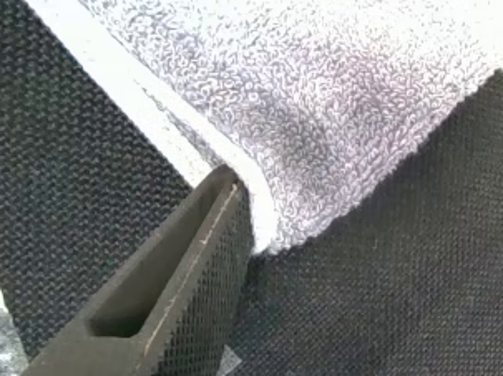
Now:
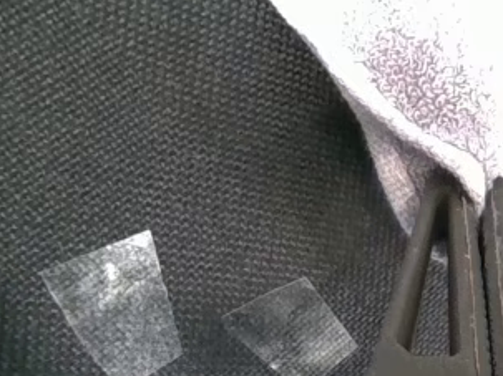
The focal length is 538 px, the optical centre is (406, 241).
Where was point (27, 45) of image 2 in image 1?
out of view
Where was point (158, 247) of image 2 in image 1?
out of view
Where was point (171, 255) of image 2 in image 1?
[14, 279]
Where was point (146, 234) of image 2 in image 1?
out of view
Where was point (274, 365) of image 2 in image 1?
out of view
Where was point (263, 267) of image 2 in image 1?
hidden
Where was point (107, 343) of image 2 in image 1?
out of view
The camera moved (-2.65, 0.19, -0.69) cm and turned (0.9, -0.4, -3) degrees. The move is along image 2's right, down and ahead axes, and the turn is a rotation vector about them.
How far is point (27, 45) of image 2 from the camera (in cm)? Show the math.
Match in image 1: out of view, so can't triangulate
Estimated depth ~ 9.4 cm
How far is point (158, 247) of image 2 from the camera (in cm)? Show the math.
Match in image 1: out of view, so can't triangulate
Estimated depth ~ 10.7 cm
